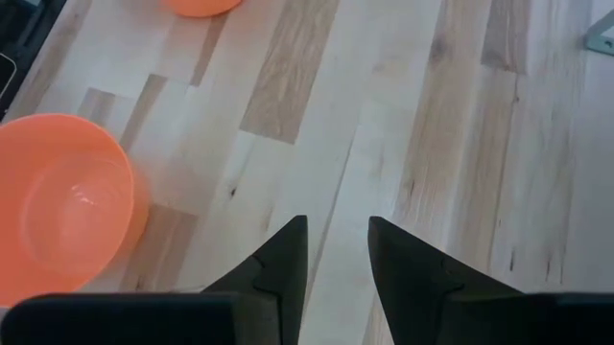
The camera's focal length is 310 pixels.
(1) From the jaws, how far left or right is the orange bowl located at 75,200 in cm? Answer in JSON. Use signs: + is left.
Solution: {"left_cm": 18.5}
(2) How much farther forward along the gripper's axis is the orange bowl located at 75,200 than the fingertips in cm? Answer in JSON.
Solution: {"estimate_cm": 11.3}
